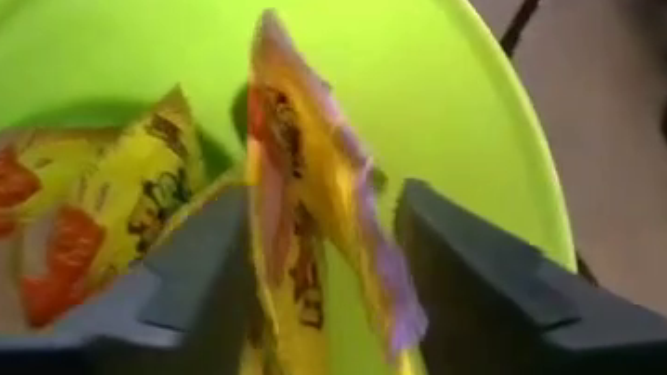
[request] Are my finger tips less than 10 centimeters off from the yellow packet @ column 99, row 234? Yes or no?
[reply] yes
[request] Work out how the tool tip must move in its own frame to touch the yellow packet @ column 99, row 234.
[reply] 5.5 centimeters left; 2.9 centimeters down; 3.6 centimeters forward
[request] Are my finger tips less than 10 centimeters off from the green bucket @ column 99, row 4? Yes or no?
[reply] yes
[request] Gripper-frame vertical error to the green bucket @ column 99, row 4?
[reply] 2.9 centimeters up
